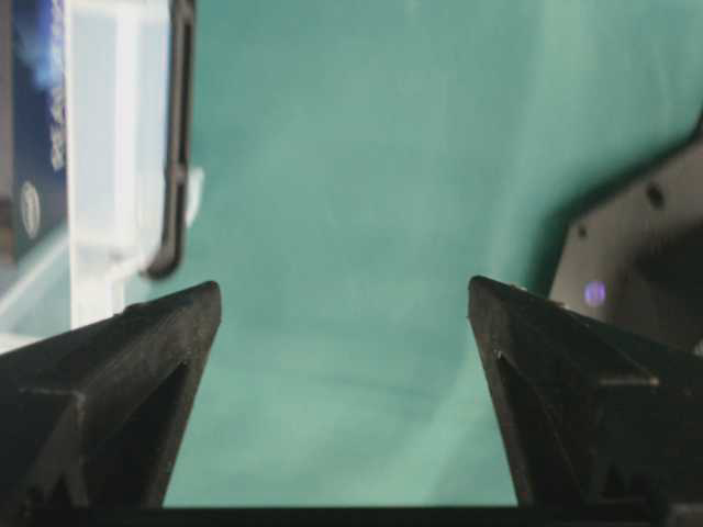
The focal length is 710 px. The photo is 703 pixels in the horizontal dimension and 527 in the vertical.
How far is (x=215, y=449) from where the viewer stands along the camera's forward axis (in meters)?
0.47

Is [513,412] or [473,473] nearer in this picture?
[513,412]

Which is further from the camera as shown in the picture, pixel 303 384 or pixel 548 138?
pixel 303 384

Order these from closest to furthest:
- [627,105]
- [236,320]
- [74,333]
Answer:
[74,333], [627,105], [236,320]

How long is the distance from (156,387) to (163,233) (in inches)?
7.22

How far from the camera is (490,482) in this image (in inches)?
18.68

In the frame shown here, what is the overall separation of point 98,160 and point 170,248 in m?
0.09

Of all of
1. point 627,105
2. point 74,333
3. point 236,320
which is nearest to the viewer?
point 74,333

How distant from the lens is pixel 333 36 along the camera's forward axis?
362 millimetres

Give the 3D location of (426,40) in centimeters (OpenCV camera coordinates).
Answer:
(4.2, -11.5, 36.1)

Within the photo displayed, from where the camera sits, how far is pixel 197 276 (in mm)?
421

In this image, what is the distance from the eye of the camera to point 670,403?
0.09 m

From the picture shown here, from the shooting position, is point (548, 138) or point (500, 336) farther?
point (548, 138)

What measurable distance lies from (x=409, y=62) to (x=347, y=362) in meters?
0.18

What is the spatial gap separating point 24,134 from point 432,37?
0.20m

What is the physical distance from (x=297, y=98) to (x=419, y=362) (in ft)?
0.58

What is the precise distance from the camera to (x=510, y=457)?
0.420 ft

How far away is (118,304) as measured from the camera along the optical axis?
0.24 metres

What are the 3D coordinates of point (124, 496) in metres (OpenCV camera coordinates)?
(-0.036, 0.038, 0.115)

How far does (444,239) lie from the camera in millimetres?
406

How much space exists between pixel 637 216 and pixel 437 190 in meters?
0.10

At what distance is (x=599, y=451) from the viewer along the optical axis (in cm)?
9.0

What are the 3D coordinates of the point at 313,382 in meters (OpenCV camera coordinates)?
(-0.019, 0.074, 0.448)
